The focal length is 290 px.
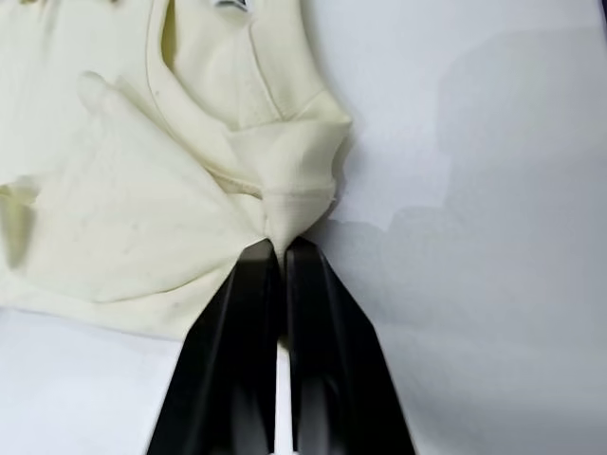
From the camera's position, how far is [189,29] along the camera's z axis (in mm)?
117

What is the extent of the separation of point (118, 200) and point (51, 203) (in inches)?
2.55

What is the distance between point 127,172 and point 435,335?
5.65 inches

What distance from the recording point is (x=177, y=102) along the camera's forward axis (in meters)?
0.118

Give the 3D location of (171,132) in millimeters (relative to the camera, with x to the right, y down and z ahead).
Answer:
(-55, -46, 122)

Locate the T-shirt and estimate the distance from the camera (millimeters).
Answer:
(289, 205), 82 millimeters

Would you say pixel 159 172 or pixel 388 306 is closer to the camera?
pixel 388 306

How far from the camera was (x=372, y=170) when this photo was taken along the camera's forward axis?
0.094 metres

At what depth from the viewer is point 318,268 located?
0.071 m

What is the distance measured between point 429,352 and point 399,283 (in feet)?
0.070

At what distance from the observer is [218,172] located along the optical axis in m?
0.109

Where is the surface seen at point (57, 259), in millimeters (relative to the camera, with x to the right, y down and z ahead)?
(-136, 11, 159)

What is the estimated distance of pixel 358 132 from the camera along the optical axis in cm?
9.7

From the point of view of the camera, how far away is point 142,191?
12.9 centimetres

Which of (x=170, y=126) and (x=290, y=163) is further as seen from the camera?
(x=170, y=126)

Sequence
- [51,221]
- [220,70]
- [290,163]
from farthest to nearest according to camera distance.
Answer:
[51,221], [220,70], [290,163]

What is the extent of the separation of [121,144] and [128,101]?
2.0 centimetres

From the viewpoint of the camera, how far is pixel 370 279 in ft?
0.304
